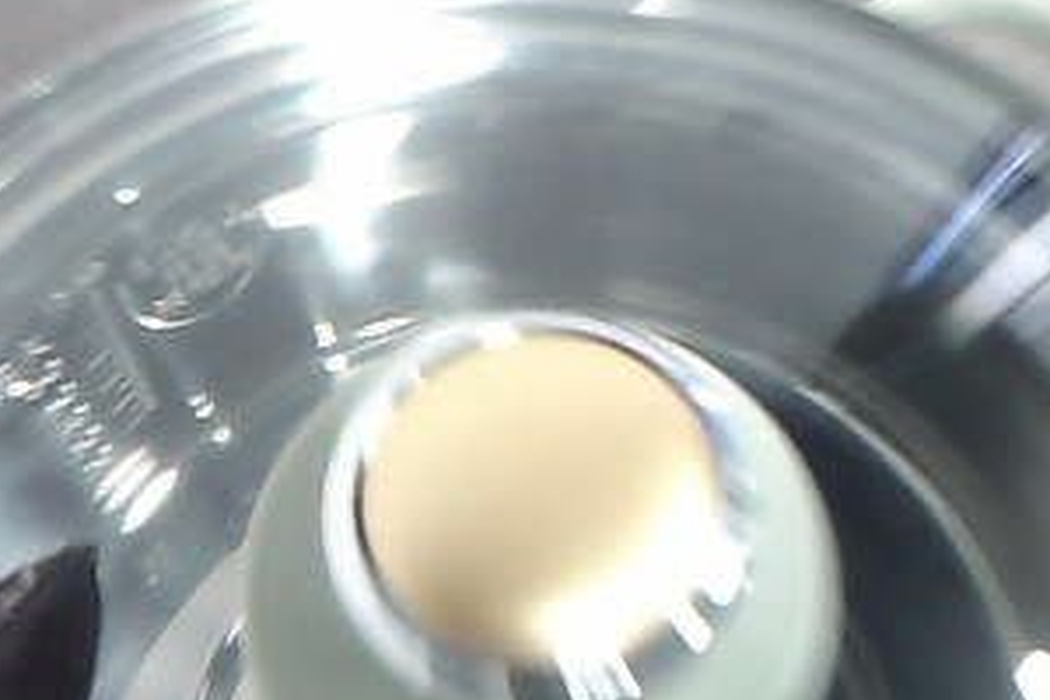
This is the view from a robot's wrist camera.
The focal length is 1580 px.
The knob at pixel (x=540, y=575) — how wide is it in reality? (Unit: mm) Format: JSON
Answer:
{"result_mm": 38}
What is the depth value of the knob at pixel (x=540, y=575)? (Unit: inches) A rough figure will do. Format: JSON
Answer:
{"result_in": 7}
